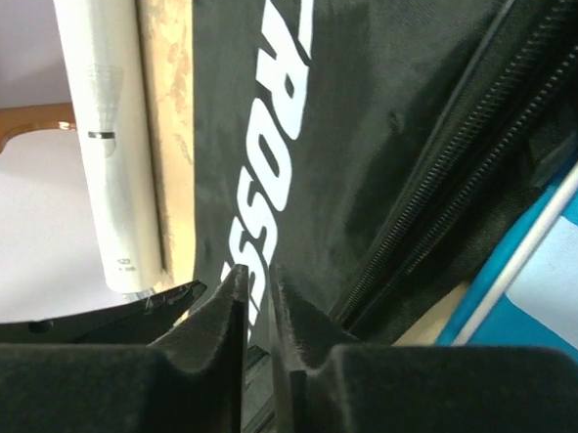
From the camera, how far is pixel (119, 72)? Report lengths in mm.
Seen from the camera, pixel (119, 72) lies at a depth of 367 millimeters.

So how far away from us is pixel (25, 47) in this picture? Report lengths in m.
From the viewpoint of this photo, pixel (25, 47) is 0.525 meters away.

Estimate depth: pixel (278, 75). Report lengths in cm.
The camera is separated from pixel (278, 75) by 20.7 centimeters.

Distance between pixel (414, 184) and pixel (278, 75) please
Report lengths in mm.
Going straight from pixel (414, 184) to pixel (278, 75) covers 106 millimeters.

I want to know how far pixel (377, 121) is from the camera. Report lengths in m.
Along the camera's viewing axis, pixel (377, 121) is 0.148 meters out.

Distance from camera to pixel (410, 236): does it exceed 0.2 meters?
no

